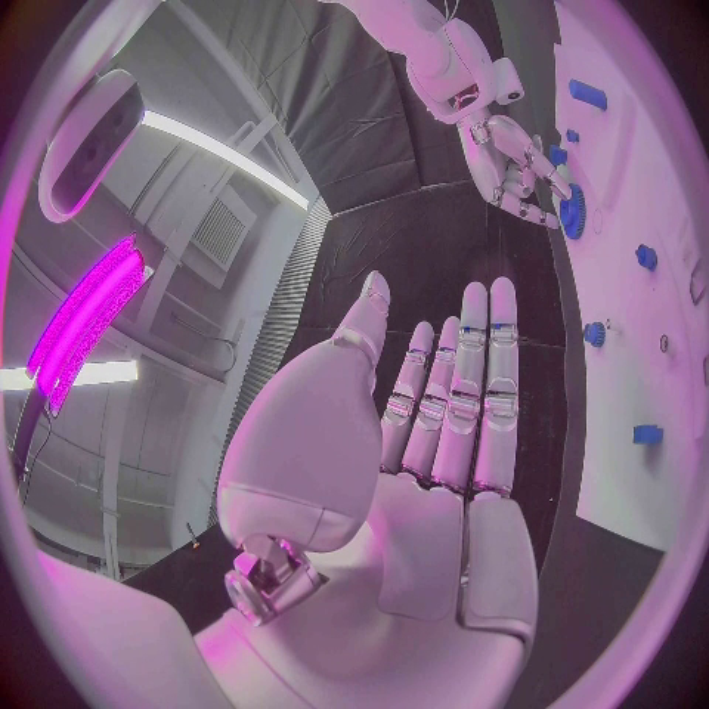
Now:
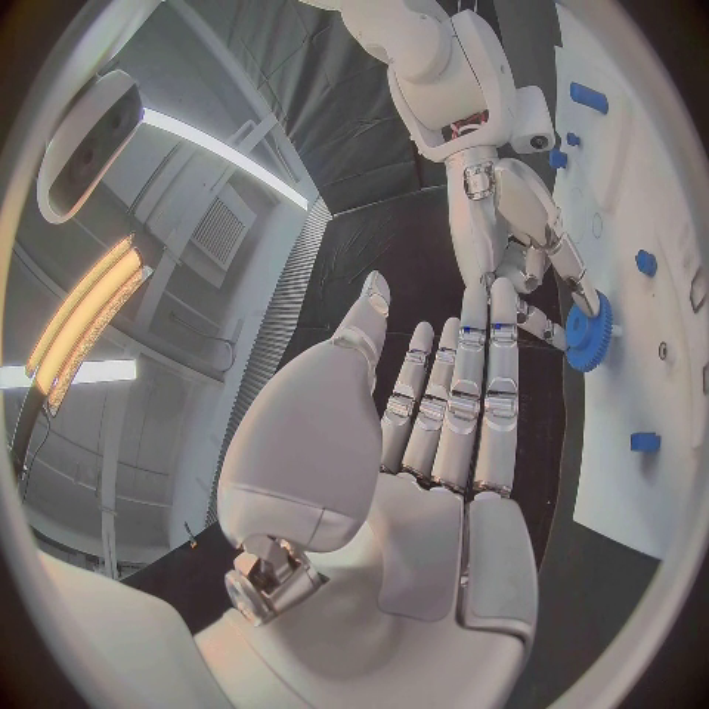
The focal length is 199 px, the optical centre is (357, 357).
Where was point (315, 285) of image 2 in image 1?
[316, 285]
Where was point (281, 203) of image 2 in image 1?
[281, 203]
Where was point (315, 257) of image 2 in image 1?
[315, 257]
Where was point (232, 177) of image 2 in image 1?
[232, 178]
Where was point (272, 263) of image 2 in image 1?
[273, 264]
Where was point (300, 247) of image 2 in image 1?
[300, 247]
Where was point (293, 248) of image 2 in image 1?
[293, 249]
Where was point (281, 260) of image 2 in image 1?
[281, 261]
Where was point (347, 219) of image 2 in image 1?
[347, 219]
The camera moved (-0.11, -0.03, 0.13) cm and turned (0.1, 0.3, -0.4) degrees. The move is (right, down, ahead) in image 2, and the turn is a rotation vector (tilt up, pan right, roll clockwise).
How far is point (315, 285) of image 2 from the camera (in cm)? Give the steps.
Match in image 1: (316, 285)
Lens distortion: too large to triangulate
Depth by eye ~ 123.3 cm
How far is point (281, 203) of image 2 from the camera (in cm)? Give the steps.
Match in image 1: (281, 203)
Lens distortion: too large to triangulate
Depth by eye ~ 210.3 cm
